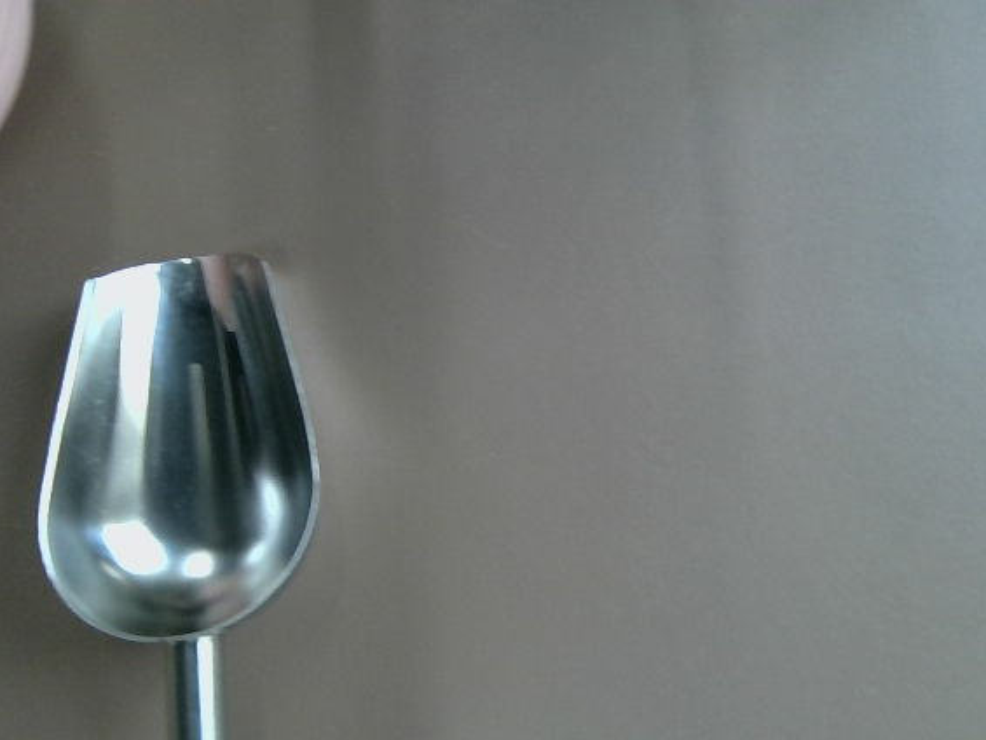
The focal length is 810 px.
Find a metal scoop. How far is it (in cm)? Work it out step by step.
Location: (180, 501)
Endpoints: (39, 515), (298, 561)
Size in the image = √((298 − 39)² + (561 − 515)²) = 263 px
Physical size ≈ 9.6 cm
Depth = focal length × physical size ÷ size in the image = 810 × 9.6 ÷ 263 = 29.6 cm
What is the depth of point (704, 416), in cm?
31.4
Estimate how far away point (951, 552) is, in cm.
30.5
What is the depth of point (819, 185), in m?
0.32
